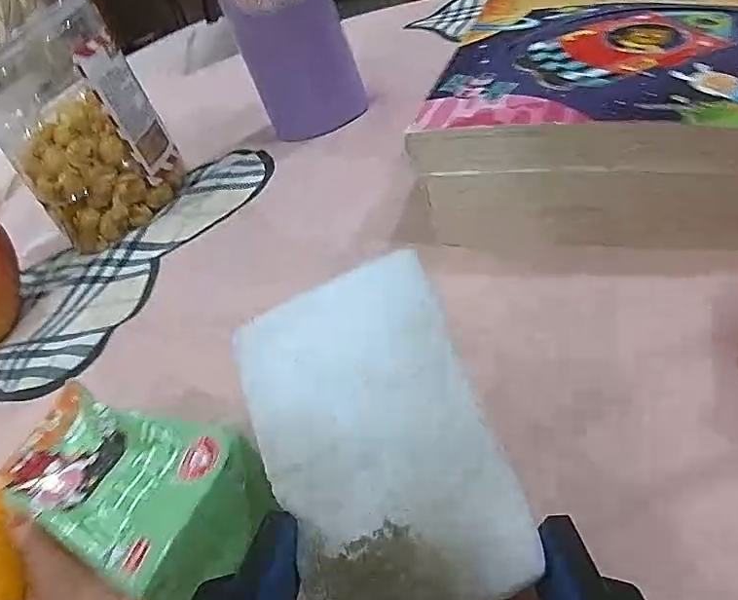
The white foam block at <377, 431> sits 0.118 metres from the camera.
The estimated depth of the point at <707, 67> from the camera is 0.179 metres.
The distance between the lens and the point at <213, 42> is 1.708 metres.
